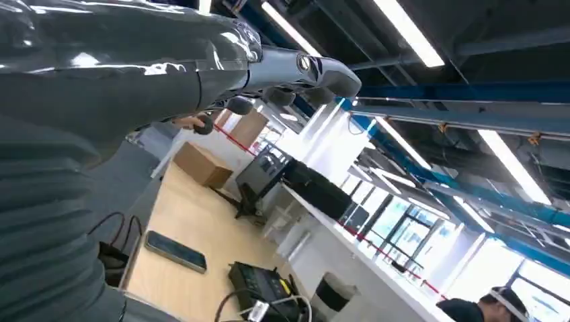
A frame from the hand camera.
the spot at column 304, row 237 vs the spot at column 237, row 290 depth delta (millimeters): 494
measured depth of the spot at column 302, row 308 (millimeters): 672
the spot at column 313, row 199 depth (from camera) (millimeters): 1044
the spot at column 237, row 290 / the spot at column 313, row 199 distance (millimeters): 471
